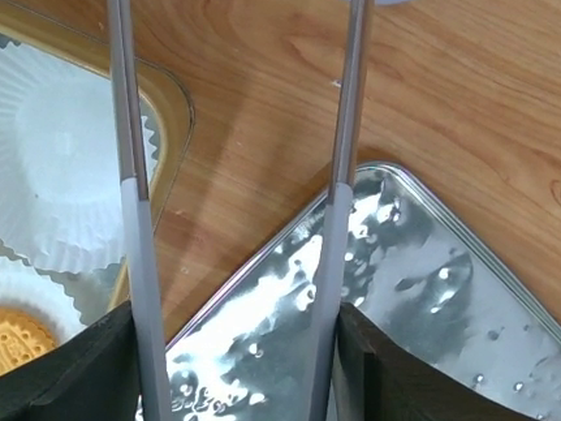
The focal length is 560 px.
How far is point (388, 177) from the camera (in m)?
0.232
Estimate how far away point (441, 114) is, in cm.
22.4
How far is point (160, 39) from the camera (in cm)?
21.5
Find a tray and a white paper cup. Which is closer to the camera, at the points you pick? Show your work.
Tray: pixel (432, 286), depth: about 25.0 cm
White paper cup: pixel (33, 125), depth: about 21.0 cm
Comparison: 21.0 < 25.0
Closer: white paper cup
